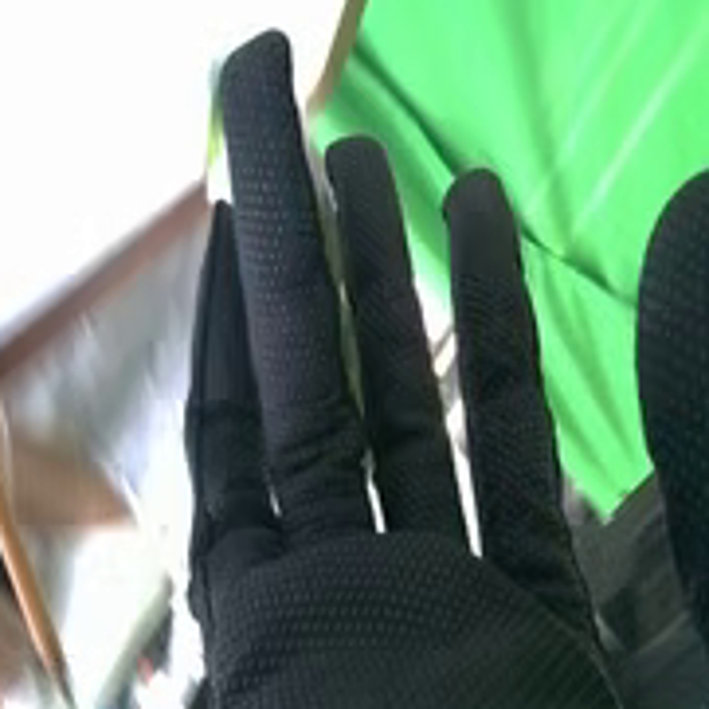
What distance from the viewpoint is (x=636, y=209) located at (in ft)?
3.78

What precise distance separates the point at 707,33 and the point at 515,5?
467 mm

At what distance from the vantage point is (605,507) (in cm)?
144.6

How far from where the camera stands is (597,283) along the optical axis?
1.24 meters

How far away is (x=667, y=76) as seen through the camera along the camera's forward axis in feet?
3.45

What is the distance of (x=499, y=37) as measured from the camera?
1190 millimetres

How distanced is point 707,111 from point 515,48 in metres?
0.49

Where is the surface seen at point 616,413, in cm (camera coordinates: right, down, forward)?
(83.0, 10.5, 133.1)

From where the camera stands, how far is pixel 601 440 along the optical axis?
54.30 inches

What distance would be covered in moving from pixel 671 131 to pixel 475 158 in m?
0.51

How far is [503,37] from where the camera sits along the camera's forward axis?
46.69 inches

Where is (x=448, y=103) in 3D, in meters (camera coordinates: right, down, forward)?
(0.279, -0.418, 1.279)

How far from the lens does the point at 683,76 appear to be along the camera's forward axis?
1038 millimetres

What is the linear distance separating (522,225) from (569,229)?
0.13 m

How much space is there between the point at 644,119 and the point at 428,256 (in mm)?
632

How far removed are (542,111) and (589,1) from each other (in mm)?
189

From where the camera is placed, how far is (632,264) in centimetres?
118.9

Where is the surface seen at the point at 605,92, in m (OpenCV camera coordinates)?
(0.671, -0.396, 1.116)
